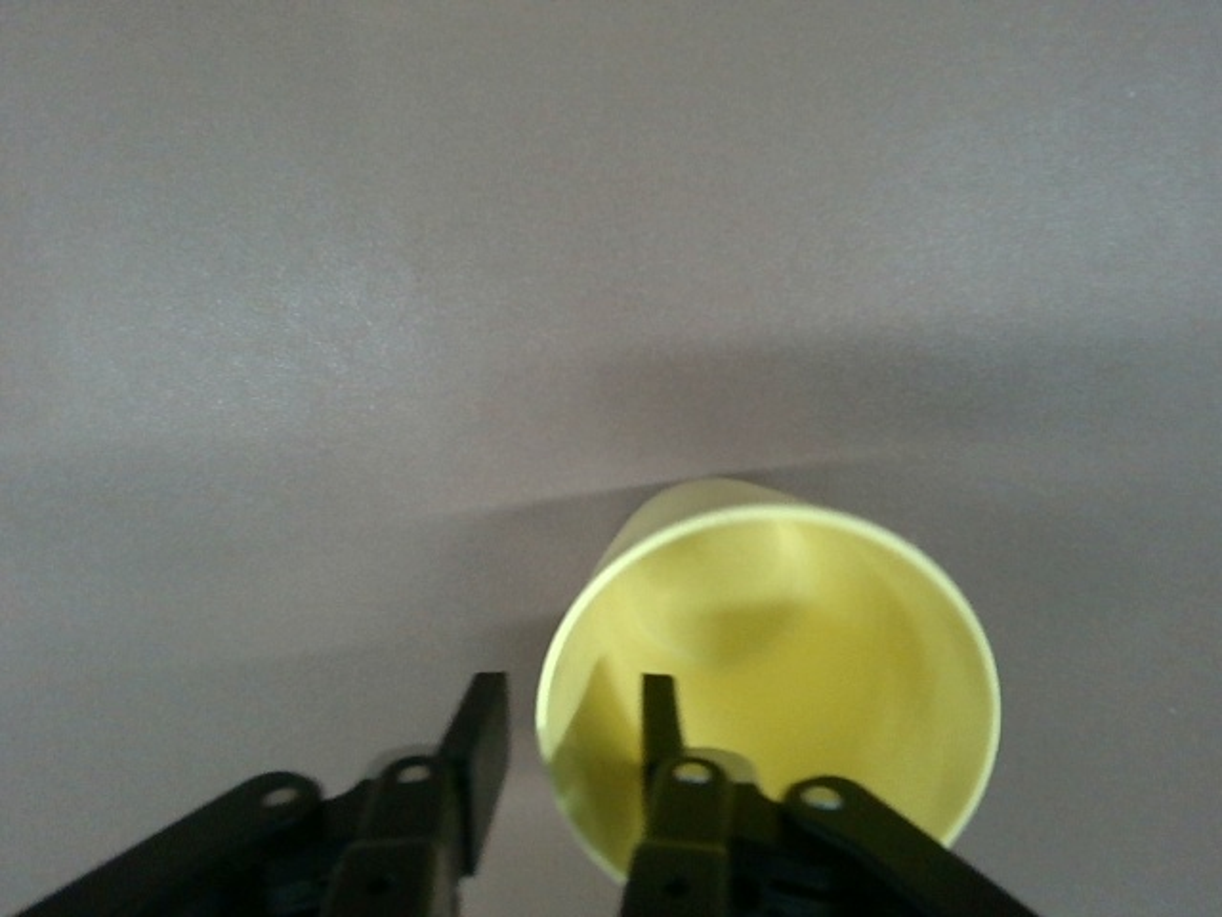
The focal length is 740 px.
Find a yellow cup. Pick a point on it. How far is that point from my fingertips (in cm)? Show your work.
Where the fingertips would meet: at (570, 746), depth ~ 16.4 cm
Yellow cup: at (821, 648), depth ~ 18.8 cm
Forward = object depth - fingertip depth = 18.8 - 16.4 = 2.4 cm
Right of the fingertips ~ 6.3 cm
Down from the fingertips ~ -1.6 cm
Straight-line distance = sqrt(forward**2 + right**2 + down**2) = sqrt(2.4**2 + 6.3**2 + (-1.6)**2) = 6.9 cm
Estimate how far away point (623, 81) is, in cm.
18.5
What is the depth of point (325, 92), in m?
0.184
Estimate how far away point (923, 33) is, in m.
0.184
